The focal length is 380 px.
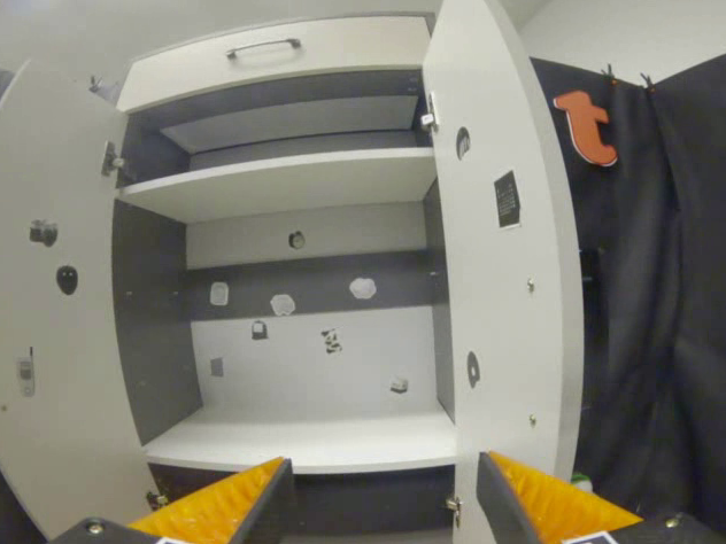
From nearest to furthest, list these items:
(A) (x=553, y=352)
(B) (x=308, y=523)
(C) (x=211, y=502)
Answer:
(C) (x=211, y=502)
(A) (x=553, y=352)
(B) (x=308, y=523)

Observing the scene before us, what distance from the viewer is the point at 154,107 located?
47.1 cm

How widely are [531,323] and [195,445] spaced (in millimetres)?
546

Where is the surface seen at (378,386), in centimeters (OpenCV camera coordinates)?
(3.1, 26.9, 72.9)

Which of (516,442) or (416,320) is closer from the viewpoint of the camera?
(516,442)

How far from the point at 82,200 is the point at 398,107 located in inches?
21.34

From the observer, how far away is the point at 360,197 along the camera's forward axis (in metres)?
0.67

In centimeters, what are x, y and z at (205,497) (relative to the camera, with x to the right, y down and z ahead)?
(-5.7, 8.6, 9.5)

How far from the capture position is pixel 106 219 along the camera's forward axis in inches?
16.97

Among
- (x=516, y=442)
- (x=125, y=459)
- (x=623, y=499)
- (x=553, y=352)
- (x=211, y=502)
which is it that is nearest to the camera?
(x=211, y=502)

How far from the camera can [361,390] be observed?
72.8cm

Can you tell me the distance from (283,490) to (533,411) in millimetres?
179

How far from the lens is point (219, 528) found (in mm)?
78

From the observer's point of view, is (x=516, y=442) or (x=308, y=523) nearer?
(x=516, y=442)

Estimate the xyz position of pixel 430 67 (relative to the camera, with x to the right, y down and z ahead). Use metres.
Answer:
(0.084, -0.315, 0.416)

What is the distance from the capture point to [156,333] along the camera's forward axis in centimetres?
57.8

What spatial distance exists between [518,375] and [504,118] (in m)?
0.21

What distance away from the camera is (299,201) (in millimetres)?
662

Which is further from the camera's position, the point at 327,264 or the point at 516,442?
the point at 327,264

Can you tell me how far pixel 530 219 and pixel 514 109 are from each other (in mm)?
88

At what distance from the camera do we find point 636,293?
2.609ft

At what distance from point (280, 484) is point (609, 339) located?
0.98m

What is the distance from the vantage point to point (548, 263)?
0.20 meters
